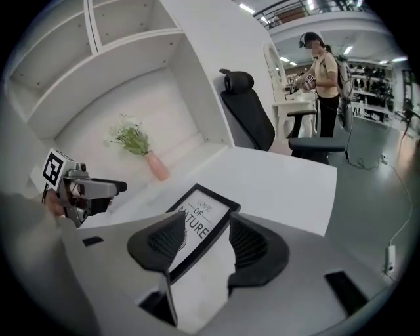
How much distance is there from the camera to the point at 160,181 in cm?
40.7

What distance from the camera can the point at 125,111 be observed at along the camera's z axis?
345mm

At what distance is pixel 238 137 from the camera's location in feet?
2.264

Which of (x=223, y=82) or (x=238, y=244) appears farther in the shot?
(x=223, y=82)

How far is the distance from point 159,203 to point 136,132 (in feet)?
0.809

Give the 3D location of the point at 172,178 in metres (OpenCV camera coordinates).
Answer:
(-0.150, 0.046, 0.392)

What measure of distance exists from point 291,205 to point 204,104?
448 millimetres

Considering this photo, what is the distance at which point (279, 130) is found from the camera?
1.126 m

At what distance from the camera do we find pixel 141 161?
0.453 m

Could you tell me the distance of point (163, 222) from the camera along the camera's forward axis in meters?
0.064

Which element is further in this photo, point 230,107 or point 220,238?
point 230,107

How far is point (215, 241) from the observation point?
15.7 cm

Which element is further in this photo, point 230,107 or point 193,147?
point 193,147

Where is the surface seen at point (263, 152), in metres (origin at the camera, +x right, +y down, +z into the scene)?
(0.186, -0.051, 0.312)

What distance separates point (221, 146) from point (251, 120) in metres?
0.326

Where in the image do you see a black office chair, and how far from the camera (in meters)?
(246,108), 0.565 meters

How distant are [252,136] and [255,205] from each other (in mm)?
445

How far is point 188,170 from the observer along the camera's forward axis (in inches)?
15.19
